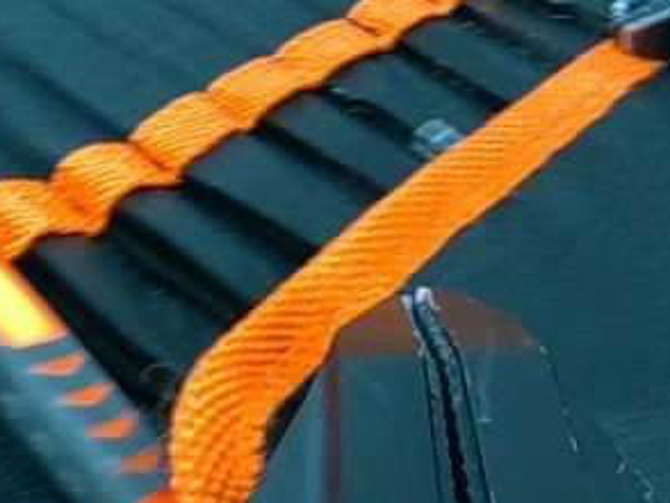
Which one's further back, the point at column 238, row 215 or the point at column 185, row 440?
The point at column 238, row 215.
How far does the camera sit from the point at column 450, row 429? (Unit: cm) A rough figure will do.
About 7 cm.
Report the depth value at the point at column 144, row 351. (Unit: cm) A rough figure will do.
About 10 cm.
